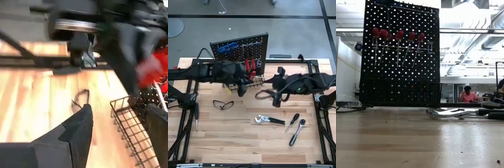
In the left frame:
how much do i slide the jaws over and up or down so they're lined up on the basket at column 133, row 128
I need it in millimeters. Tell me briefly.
That's 84 millimeters right and 269 millimeters down.
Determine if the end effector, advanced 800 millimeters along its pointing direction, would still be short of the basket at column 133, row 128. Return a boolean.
False
